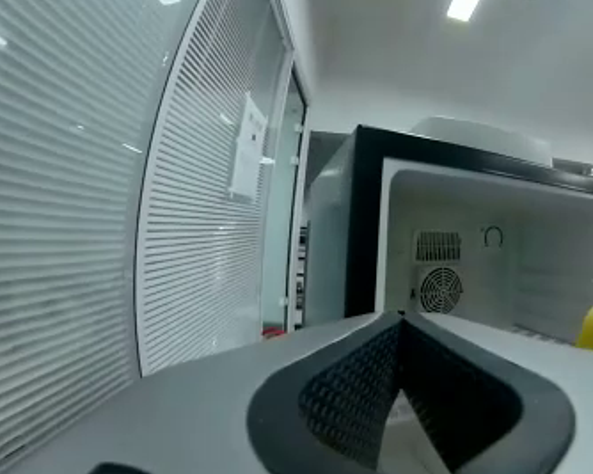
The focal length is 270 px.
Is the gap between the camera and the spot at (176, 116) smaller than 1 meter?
yes

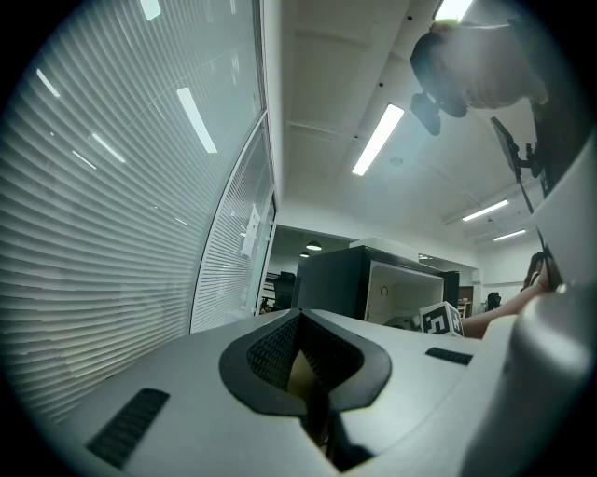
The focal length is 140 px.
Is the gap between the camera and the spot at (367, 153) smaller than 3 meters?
yes

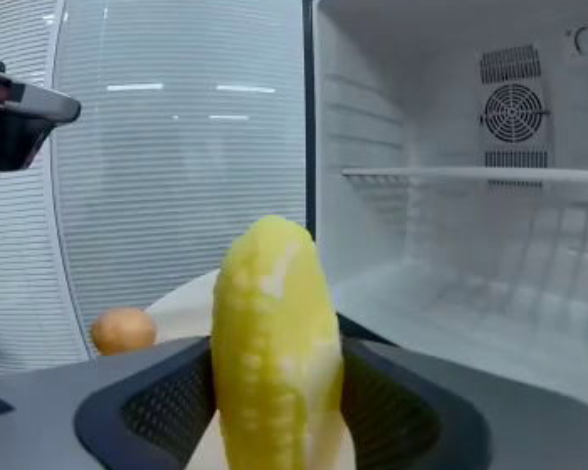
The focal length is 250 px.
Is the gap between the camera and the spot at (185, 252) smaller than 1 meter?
yes

